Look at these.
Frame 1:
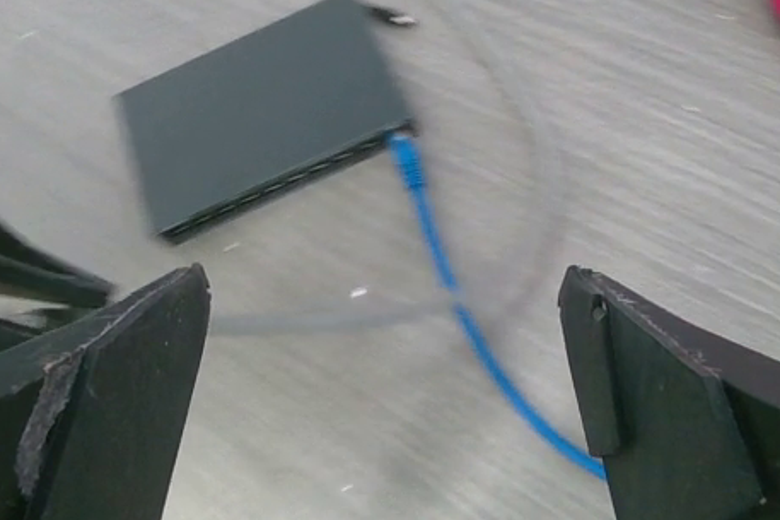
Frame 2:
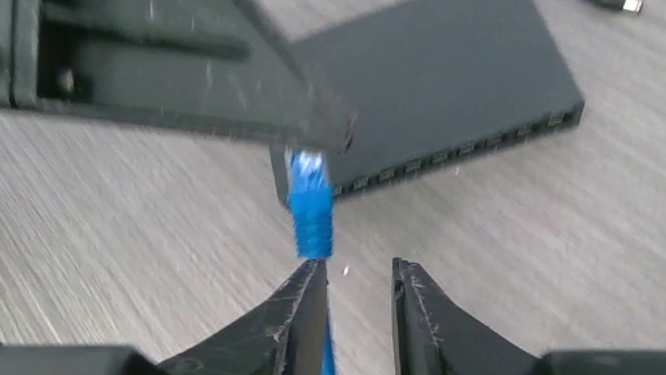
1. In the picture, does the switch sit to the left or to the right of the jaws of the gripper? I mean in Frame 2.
Right
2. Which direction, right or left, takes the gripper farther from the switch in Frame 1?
Right
